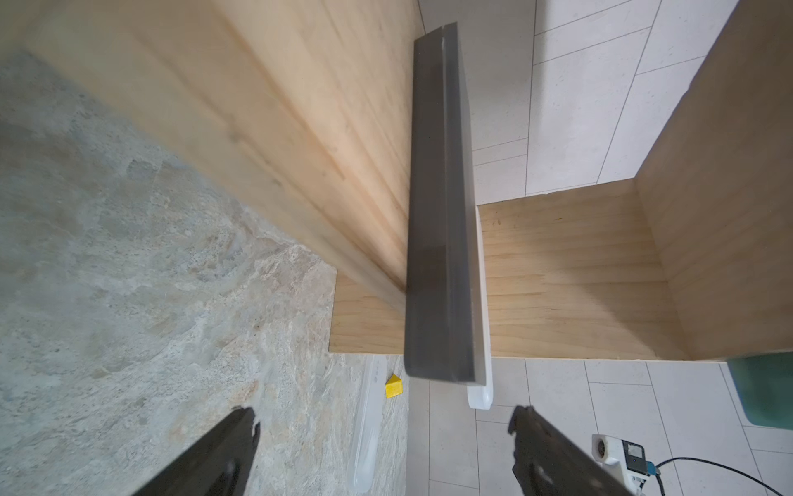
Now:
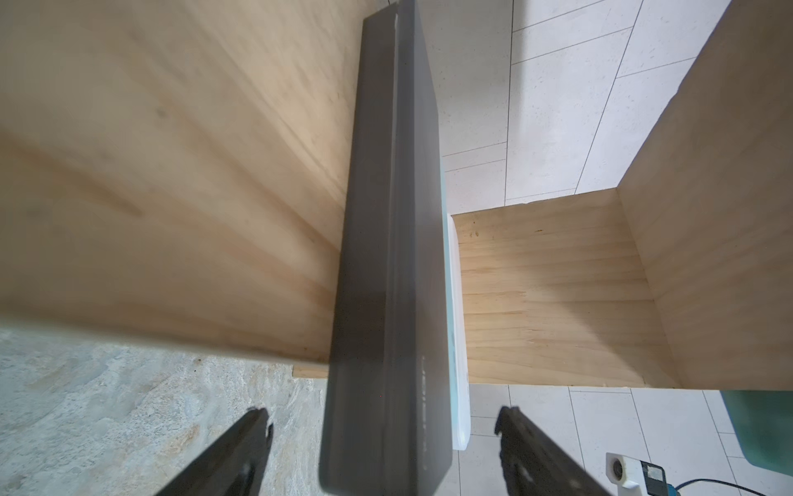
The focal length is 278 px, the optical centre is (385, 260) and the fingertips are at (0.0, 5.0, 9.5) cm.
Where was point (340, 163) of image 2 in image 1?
[406, 156]
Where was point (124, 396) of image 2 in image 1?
[207, 348]
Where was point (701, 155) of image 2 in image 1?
[709, 147]
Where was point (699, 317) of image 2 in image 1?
[707, 291]
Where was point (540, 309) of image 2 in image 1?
[558, 290]
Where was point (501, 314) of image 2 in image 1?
[521, 295]
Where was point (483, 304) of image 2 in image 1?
[504, 286]
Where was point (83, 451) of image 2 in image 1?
[181, 387]
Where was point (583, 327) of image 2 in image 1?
[599, 307]
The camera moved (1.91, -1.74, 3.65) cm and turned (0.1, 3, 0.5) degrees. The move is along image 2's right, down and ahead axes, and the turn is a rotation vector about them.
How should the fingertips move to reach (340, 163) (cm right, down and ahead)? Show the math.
Same point in image 1: (406, 156)
Lens distortion: small
Corrected for the turn = (406, 156) rotated by (-0.1, -3, -0.5) degrees = (390, 157)
Parallax in x = 390 − 340 = 50 px
Pixels from centre = 390 − 385 = 5 px
Depth = (focal length × move right − pixels from centre × move ahead) / parallax = (278 × 1.91 − 5 × 3.65) / 50 = (530.98 − 18.25) / 50 = 512.73 / 50 = 10.3 cm
Right of the camera ≈ -1.7 cm
Down from the camera ≈ -3.4 cm
Offset = (right, down, depth) − fingertips = (-1.7, -3.4, 10.3) − (0.0, 5.0, 9.5) = (-1.7, -8.4, 0.8) cm
Between the fingers? no
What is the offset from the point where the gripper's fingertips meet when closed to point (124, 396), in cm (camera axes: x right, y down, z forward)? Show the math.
Same point in image 1: (207, 348)
Lens distortion: small
Corrected for the turn = (207, 348) rotated by (-0.1, -3, -0.5) degrees = (186, 353)
Parallax in x = 186 − 124 = 62 px
Pixels from centre = 186 − 385 = -199 px
Depth = (focal length × move right − pixels from centre × move ahead) / parallax = (278 × 1.91 − (-199) × 3.65) / 62 = (530.98 − (-726.35)) / 62 = 1257.33 / 62 = 20.3 cm
Right of the camera ≈ -19.1 cm
Down from the camera ≈ 9.2 cm
Offset = (right, down, depth) − fingertips = (-19.1, 9.2, 20.3) − (0.0, 5.0, 9.5) = (-19.1, 4.2, 10.8) cm
Between the fingers? no
